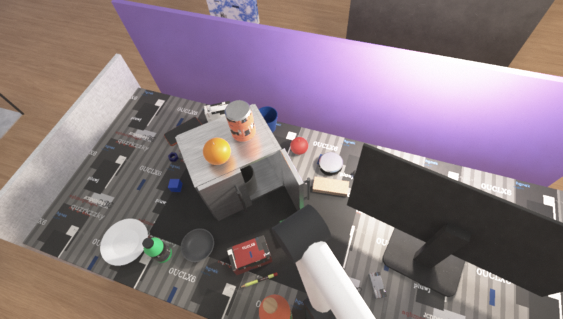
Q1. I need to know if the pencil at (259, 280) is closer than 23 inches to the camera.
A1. No

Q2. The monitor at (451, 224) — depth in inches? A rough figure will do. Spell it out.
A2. Thirty-one inches

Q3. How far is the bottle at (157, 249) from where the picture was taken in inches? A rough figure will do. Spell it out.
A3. Thirty-nine inches

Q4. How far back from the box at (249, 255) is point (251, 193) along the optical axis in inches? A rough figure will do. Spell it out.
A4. Six inches

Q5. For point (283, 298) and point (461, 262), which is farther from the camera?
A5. Point (461, 262)

